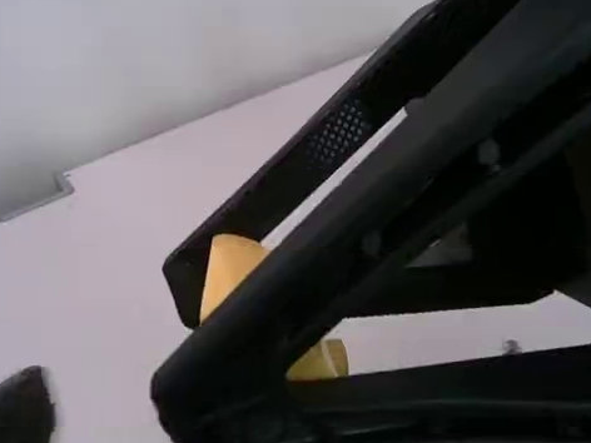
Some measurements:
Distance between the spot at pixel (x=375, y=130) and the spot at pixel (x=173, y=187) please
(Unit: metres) The Euclidean distance from the spot at pixel (x=375, y=130) to the spot at pixel (x=173, y=187) measures 0.328 metres.
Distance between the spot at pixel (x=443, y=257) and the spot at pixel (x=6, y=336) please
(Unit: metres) The Euclidean distance from the spot at pixel (x=443, y=257) to the spot at pixel (x=6, y=336) measures 0.288 metres.
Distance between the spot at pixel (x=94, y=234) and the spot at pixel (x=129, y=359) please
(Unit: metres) The Euclidean distance from the spot at pixel (x=94, y=234) to the spot at pixel (x=129, y=359) measures 0.117 metres.
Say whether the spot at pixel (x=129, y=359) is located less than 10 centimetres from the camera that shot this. no
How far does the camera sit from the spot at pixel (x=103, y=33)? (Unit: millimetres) The range from the camera to the spot at pixel (x=103, y=33) is 393 millimetres.
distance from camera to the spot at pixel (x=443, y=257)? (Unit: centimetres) The spot at pixel (x=443, y=257) appears at a camera distance of 10.8 centimetres.
